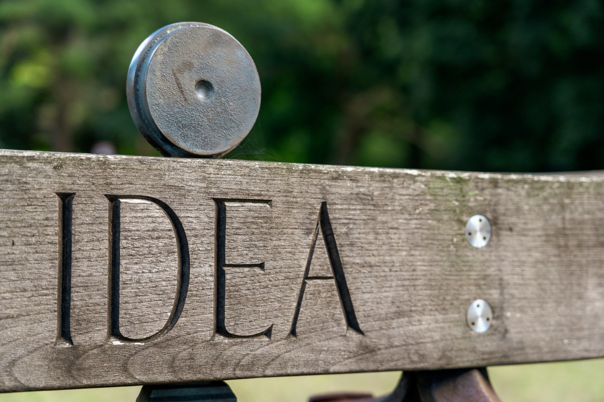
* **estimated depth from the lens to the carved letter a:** 0.39 m
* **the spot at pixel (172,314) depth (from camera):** 0.36 m
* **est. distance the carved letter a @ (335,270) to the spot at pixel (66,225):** 0.13 m
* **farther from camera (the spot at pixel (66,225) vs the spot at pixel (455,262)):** the spot at pixel (455,262)
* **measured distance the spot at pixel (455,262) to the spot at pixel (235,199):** 0.13 m
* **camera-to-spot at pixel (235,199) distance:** 0.37 m
